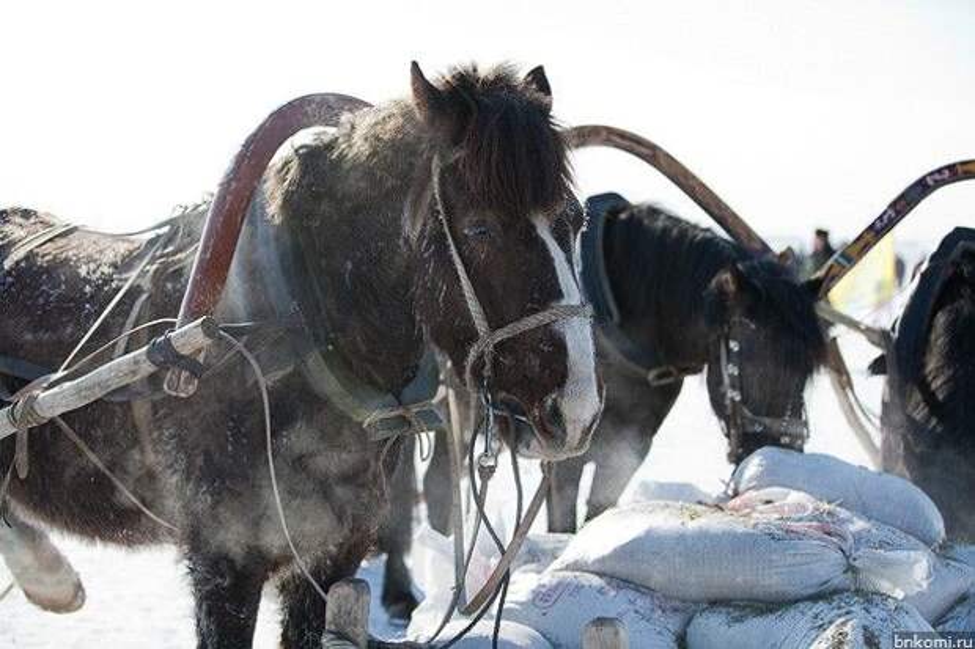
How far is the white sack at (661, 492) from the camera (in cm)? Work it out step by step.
Edges: (619, 498), (715, 497)
True size ≈ 37.3 cm
Apparent size = sqrt((715 - 619)^2 + (498 - 497)^2) = 96 px
Focal length ≈ 1200 px
Depth = focal length * true size / apparent size = 1200 * 37.3 / 96 = 466.2 cm
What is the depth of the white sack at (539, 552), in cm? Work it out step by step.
Edges: (514, 570), (573, 535)
True size ≈ 24.0 cm
Apparent size = sqrt((573 - 514)^2 + (570 - 535)^2) = 69 px
Depth = focal length * true size / apparent size = 1200 * 24.0 / 69 = 417.4 cm
